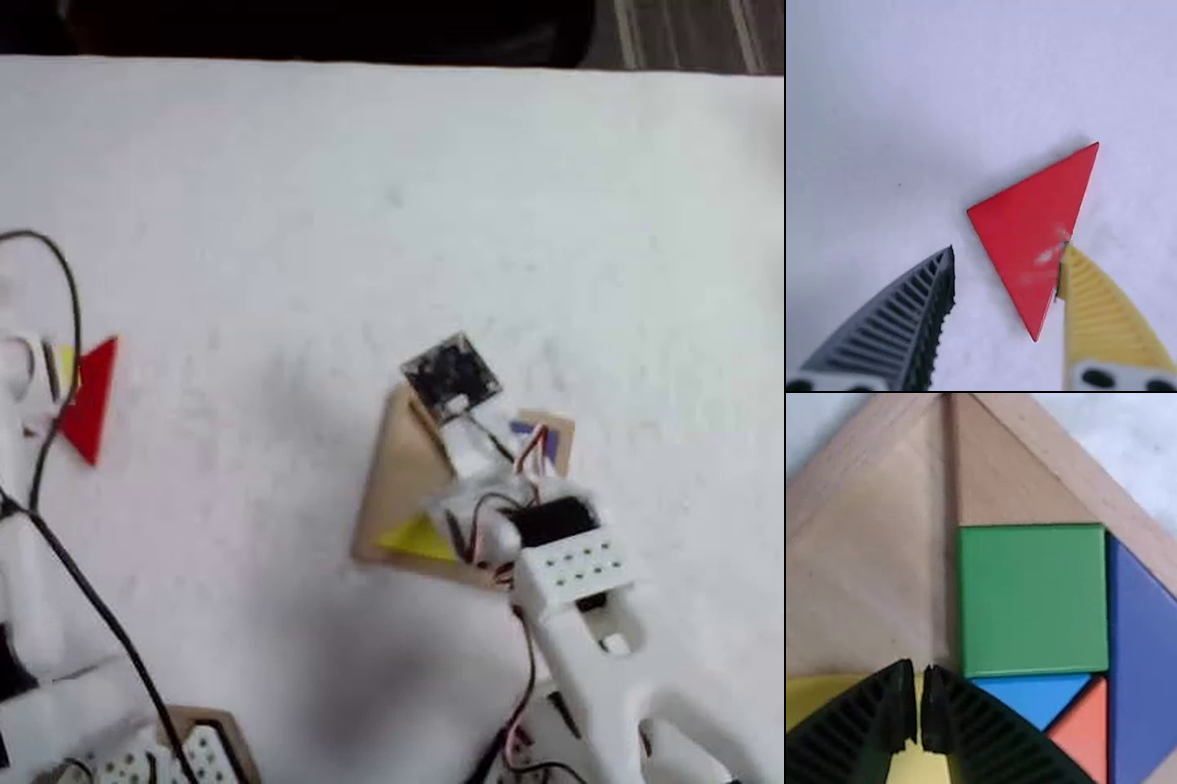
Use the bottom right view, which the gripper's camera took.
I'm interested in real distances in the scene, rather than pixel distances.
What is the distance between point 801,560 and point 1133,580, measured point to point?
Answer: 7.9 cm.
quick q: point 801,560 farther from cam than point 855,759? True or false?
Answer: True.
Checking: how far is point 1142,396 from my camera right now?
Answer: 14.6 cm.
